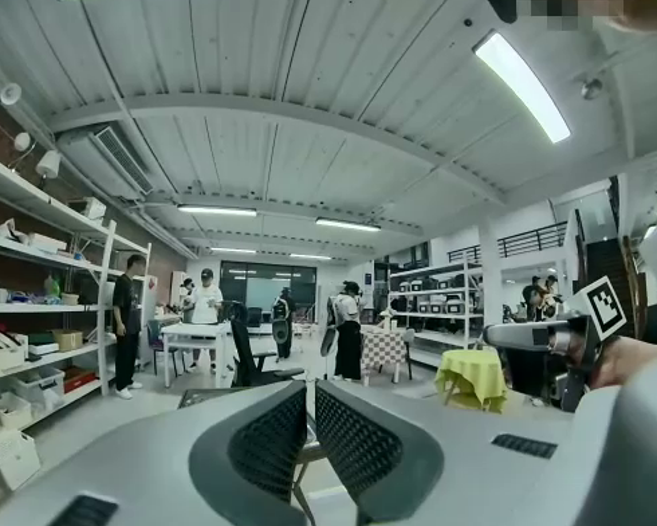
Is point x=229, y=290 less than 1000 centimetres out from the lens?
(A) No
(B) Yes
(B)
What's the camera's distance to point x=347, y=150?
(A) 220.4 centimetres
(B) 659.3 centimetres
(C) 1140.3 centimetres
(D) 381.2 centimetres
(A)
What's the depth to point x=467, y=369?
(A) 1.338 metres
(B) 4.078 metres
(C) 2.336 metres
(A)
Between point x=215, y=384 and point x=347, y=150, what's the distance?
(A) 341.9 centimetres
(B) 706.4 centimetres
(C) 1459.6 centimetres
(A)
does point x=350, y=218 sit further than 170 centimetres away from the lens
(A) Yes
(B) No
(A)
